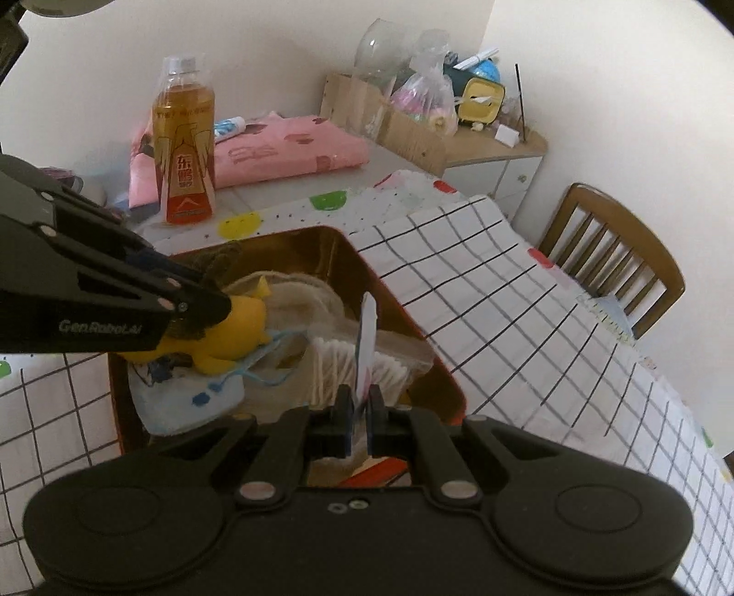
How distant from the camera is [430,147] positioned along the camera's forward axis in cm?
52.5

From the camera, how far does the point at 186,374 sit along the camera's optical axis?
7.24 inches

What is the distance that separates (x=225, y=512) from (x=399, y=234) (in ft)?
1.154

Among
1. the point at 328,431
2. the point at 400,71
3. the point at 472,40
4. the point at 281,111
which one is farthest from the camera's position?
the point at 472,40

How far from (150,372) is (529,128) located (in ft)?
3.696

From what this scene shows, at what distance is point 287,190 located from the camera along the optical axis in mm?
409

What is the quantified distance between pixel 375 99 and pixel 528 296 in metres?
0.442

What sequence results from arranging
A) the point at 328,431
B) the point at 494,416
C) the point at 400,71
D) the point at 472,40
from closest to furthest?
1. the point at 328,431
2. the point at 494,416
3. the point at 400,71
4. the point at 472,40

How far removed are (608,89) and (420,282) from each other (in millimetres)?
923

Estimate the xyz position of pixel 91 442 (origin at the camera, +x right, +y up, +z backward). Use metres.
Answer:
(-0.184, -0.088, -0.167)

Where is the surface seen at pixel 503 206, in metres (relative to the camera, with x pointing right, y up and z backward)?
(0.404, 0.303, -0.878)

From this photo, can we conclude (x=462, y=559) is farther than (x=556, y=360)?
No

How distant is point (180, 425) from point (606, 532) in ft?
0.614

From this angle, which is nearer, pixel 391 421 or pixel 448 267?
pixel 391 421

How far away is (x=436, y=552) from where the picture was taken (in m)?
0.042

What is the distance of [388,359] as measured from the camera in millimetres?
190

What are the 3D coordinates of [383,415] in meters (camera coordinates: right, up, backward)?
(0.007, -0.031, -0.101)

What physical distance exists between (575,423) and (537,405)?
0.046 m

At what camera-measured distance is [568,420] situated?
25.8 cm

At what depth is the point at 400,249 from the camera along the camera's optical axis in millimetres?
362

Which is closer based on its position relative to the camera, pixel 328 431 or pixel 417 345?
pixel 328 431

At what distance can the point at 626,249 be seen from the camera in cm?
74.7

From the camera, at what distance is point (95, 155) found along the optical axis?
0.406m
